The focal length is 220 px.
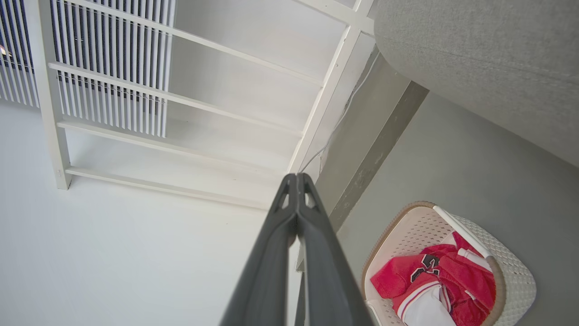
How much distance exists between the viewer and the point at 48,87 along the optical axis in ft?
2.051

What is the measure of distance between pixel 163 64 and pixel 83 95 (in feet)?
0.973

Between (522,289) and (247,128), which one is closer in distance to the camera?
(522,289)

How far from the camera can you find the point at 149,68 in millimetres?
684

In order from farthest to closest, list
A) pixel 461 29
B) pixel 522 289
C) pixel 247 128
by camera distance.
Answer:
pixel 247 128 → pixel 522 289 → pixel 461 29

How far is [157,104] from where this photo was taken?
30.26 inches

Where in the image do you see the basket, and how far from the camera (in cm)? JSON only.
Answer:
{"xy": [515, 271], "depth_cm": 30.5}

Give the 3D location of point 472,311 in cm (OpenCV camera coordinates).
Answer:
(31.9, 26.0, 37.1)

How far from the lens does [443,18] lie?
21.4 centimetres

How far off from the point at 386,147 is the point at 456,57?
20.85 inches

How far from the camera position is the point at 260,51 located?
0.881m

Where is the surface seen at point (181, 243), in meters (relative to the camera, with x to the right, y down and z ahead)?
(-0.451, 0.337, 0.912)

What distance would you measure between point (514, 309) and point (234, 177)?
942mm

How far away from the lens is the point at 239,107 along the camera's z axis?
0.995 m

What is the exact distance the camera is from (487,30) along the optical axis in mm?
171

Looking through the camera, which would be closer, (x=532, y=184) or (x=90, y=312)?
(x=532, y=184)

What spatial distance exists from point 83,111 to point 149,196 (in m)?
0.382

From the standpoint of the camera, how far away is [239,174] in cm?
103.8
